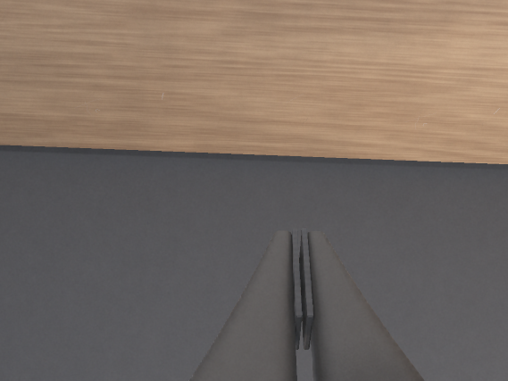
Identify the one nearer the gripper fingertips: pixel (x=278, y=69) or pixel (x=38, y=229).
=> pixel (x=278, y=69)
